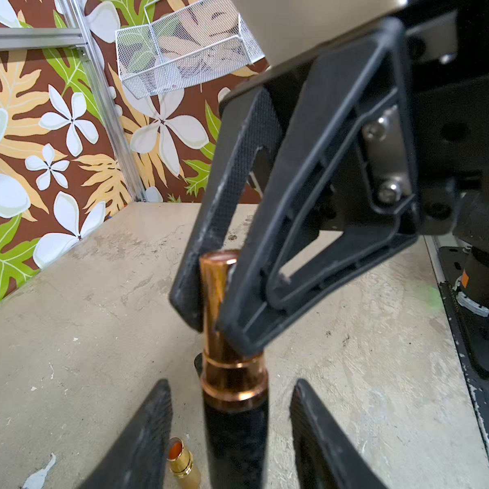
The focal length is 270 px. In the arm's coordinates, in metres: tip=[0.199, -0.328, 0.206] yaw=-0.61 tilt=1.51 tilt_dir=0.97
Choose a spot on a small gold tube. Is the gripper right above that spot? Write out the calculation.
Small gold tube: pixel (183, 469)
Going straight down, the gripper lands at: (234, 395)
Gap right in the image ≈ -0.067 m
Gap up in the image ≈ 0.045 m, ignoring height (the point only appears below the landing spot because of the viewpoint)
Image right, in the arm's axes = (cos(yaw), sin(yaw)) = (cos(-0.61), sin(-0.61)) = (0.820, -0.573)
Image up, in the arm's axes = (-sin(yaw), cos(yaw)) = (0.573, 0.820)
Move = gap right × image right + gap up × image up = -0.067 × (0.820, -0.573) + 0.045 × (0.573, 0.820) = (-0.029, 0.075) m
New position = tip + move = (0.199, -0.328) + (-0.029, 0.075) = (0.170, -0.253) m
Distance to move = √((-0.029)² + 0.075²) = 0.080 m
Lined up (within 0.02 m)? 0.080 ≥ 0.02, so no
